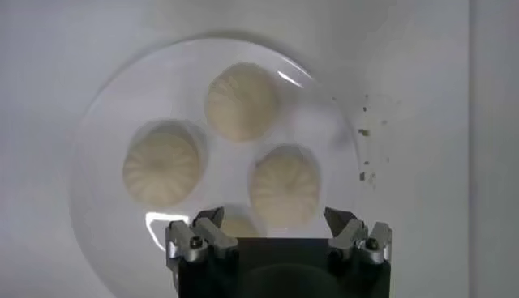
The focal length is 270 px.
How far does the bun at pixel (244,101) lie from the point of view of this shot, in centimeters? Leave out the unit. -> 28.9
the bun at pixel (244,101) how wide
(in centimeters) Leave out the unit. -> 7.6
